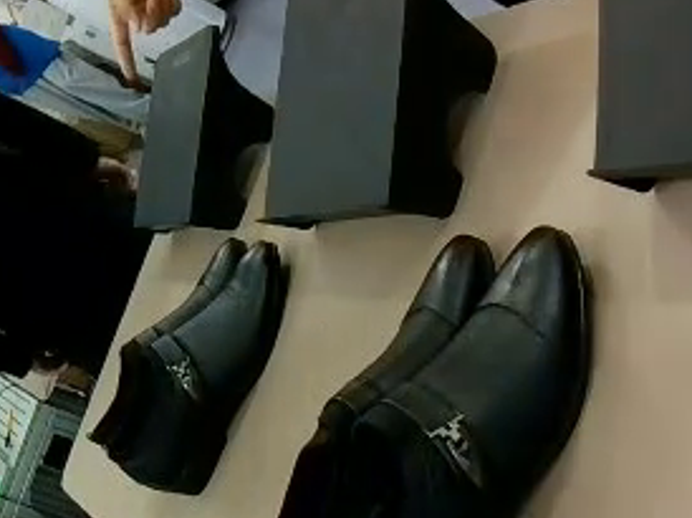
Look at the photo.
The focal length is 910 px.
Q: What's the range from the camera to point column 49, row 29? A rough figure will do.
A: Roughly 5027 mm
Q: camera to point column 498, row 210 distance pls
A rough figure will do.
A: Roughly 684 mm
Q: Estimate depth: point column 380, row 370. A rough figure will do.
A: Roughly 599 mm
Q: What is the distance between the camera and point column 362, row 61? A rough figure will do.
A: Roughly 757 mm
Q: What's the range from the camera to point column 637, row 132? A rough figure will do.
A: Roughly 493 mm
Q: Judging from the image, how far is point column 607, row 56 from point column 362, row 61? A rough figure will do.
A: Roughly 279 mm
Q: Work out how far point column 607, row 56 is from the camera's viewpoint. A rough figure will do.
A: Roughly 519 mm
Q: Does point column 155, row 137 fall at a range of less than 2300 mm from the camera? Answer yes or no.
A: Yes
